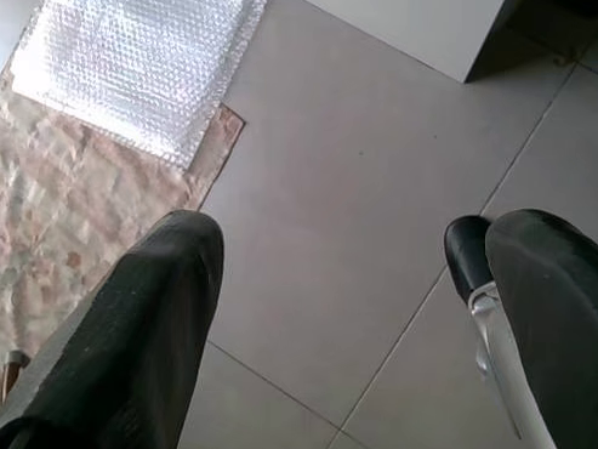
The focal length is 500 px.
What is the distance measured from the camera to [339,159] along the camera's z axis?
0.648m

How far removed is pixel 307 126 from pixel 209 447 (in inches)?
19.35

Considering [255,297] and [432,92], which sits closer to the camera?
[432,92]

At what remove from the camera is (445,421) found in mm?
657

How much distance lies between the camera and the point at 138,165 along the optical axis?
715mm

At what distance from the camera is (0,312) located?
32.22 inches

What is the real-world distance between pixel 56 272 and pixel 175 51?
387mm

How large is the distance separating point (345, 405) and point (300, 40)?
49.8cm

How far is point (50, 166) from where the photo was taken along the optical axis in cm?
75.9

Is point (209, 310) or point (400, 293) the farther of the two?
point (400, 293)

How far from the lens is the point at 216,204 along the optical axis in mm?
696

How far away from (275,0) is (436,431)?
23.97 inches

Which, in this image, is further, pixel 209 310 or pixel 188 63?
pixel 188 63

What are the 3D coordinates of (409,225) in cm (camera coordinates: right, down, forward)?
(14.4, 0.1, 63.8)

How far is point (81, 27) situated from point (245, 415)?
0.604m

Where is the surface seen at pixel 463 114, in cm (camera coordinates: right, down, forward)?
(20.7, -13.7, 60.4)

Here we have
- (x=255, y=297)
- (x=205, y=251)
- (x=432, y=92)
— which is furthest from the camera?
(x=255, y=297)

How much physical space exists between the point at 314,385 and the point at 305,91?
40.3 centimetres

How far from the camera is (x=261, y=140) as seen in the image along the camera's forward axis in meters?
0.668

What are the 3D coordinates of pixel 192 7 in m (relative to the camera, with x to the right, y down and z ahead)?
(-0.142, -0.289, 0.654)

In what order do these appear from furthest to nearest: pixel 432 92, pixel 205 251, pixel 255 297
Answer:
pixel 255 297 → pixel 432 92 → pixel 205 251

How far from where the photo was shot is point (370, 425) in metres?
0.684

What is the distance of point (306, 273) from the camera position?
2.230 ft
